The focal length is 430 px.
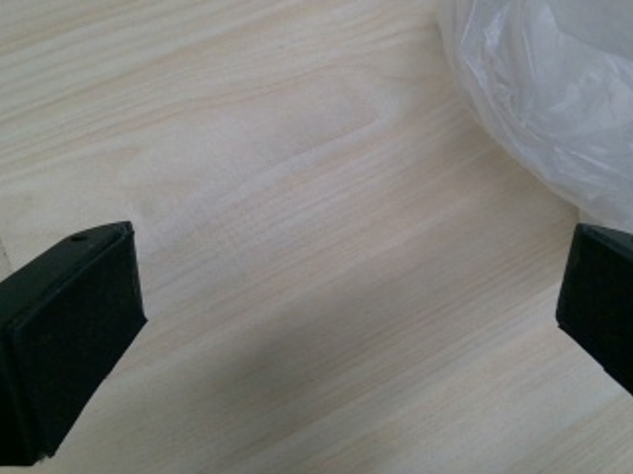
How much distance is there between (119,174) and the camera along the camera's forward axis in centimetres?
15.0

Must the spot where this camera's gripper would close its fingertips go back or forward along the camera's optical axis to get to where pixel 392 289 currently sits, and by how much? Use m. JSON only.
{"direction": "forward", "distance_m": 0.034}

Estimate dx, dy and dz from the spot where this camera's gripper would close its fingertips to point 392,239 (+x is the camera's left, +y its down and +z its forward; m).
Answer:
(-0.016, -0.001, 0.039)

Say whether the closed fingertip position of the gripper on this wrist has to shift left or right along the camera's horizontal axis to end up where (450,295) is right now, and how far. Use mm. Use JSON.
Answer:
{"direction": "right", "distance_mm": 35}

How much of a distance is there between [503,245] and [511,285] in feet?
0.047

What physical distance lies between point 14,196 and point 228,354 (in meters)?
0.091

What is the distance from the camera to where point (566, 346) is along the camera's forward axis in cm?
14.4

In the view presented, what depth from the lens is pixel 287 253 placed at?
0.481 feet

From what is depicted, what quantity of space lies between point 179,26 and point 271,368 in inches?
5.28

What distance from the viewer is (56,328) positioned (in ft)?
0.212

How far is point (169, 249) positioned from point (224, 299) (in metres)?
0.025

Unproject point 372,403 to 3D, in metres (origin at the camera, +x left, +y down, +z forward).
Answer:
(-0.018, 0.053, 0.135)

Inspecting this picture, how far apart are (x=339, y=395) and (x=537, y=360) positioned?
6.7 centimetres

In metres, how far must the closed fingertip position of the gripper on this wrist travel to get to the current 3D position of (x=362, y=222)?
0.041

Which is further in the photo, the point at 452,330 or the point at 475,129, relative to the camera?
the point at 475,129

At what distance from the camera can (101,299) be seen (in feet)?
0.251

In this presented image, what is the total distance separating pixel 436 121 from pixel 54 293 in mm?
141

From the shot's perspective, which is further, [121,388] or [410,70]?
[410,70]

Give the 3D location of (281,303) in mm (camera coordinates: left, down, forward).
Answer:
(11, 22, 142)

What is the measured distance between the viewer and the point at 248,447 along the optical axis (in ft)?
0.426

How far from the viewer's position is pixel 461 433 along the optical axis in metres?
0.135

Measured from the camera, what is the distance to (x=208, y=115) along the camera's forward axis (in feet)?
0.520

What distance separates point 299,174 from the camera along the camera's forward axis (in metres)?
0.154

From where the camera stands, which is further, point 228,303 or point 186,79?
point 186,79

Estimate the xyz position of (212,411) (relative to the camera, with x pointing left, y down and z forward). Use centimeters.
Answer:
(3.2, 5.4, 13.2)
